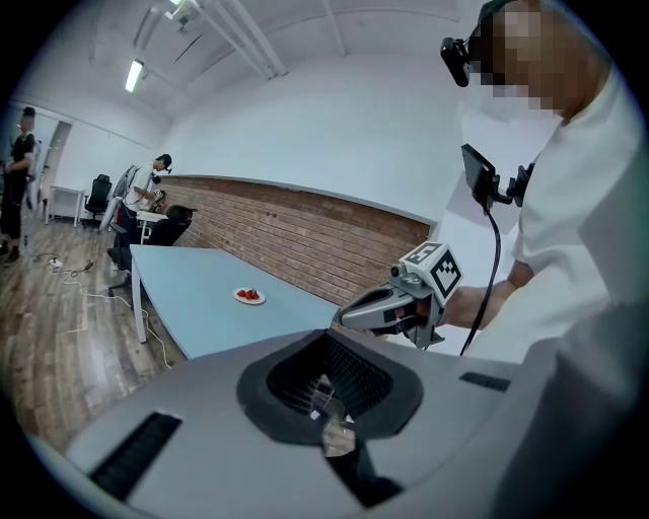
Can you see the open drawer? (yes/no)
no
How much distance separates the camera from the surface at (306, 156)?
Looking through the camera, the surface at (306, 156) is about 894 mm away.
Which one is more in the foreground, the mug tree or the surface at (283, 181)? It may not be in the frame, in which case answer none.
none
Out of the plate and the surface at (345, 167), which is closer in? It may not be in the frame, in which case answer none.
Between the plate and the surface at (345, 167), the one closer to the camera is the plate.
